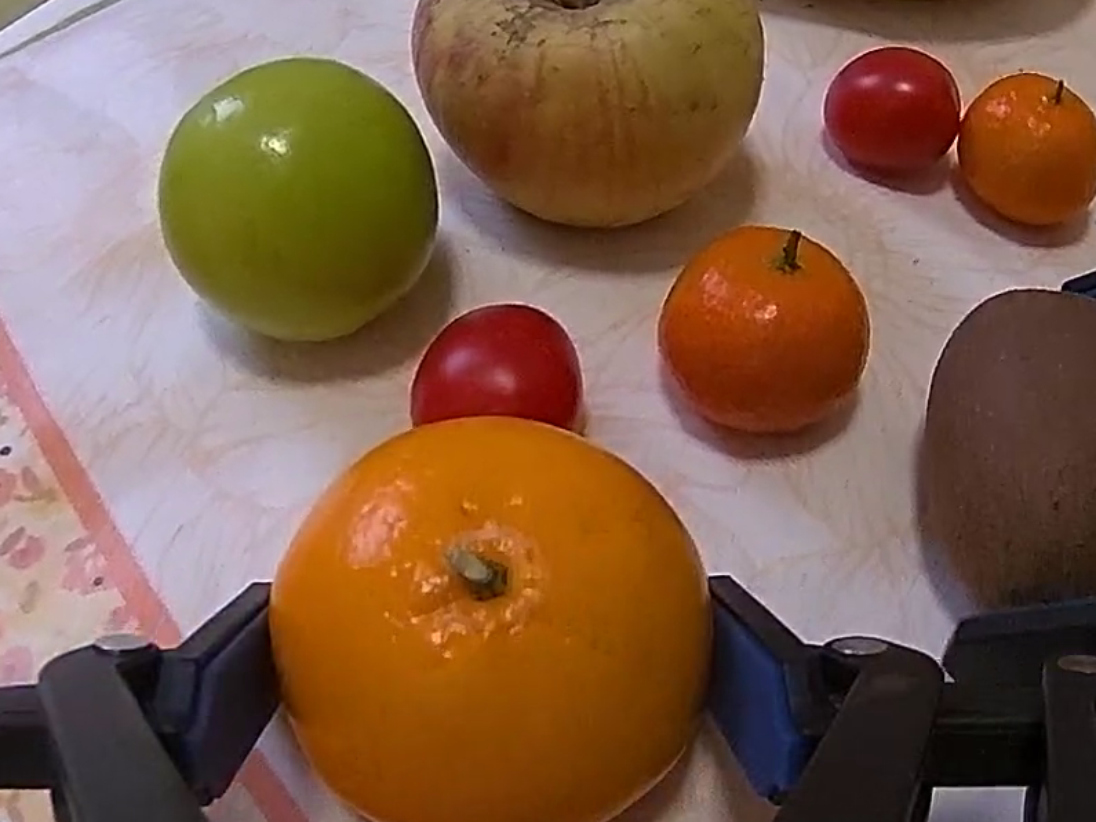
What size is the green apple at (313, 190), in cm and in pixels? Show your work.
Actual span ≈ 5.4 cm
Endpoints: (180, 274), (416, 126)
Apparent span = √((416 - 180)² + (274 - 126)²) = 279 px
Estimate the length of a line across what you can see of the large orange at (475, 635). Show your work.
Actual span ≈ 5.7 cm
Endpoints: (278, 666), (706, 599)
Apparent span = √((706 - 278)² + (666 - 599)²) = 433 px
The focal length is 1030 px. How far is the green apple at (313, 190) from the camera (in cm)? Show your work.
Depth = focal length × actual span / apparent span = 1030 × 5.4 / 279 = 19.9 cm
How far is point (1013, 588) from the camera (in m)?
0.15
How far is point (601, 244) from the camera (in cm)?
22.4
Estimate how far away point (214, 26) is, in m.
0.29
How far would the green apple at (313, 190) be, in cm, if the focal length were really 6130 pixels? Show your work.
Depth = focal length × actual span / apparent span = 6130 × 5.4 / 279 = 118.6 cm
